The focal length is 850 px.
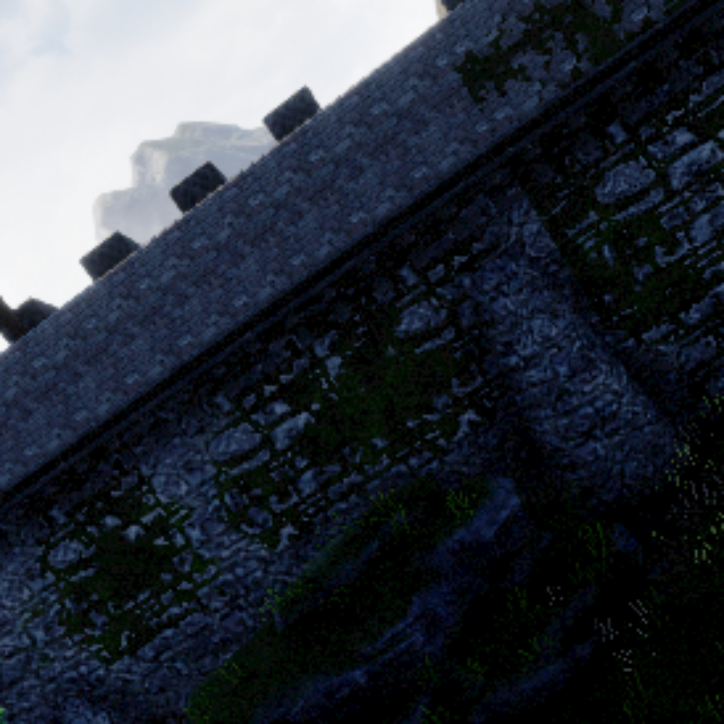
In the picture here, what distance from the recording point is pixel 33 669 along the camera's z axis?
20272mm

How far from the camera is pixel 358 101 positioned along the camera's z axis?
17.8 meters

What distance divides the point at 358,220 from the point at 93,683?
43.5ft

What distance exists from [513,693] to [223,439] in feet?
29.0

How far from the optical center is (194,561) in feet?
65.4

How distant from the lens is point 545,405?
1848 centimetres

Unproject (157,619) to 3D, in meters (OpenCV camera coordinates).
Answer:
(-5.18, 6.51, 20.16)

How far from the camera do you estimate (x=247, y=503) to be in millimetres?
19725

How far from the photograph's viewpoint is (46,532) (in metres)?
19.6

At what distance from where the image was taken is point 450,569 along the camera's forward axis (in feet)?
50.7

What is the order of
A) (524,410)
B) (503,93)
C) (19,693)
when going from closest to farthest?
(503,93), (524,410), (19,693)

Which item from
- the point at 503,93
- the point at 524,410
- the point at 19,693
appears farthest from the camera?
the point at 19,693

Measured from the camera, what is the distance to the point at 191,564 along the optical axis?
1993 centimetres

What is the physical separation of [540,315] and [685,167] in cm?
417

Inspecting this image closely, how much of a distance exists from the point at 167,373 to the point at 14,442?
13.2 ft

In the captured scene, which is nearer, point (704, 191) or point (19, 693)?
point (704, 191)

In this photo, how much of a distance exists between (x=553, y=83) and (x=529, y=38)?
3.17ft

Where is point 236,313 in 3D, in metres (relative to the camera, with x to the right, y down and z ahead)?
(-2.81, -0.98, 18.40)

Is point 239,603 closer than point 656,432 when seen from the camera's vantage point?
No

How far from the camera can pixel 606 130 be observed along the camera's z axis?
18619mm

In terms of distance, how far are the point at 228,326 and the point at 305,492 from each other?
4369mm

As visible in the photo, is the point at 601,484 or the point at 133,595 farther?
the point at 133,595

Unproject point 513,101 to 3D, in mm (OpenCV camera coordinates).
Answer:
(2858, -5006, 17929)
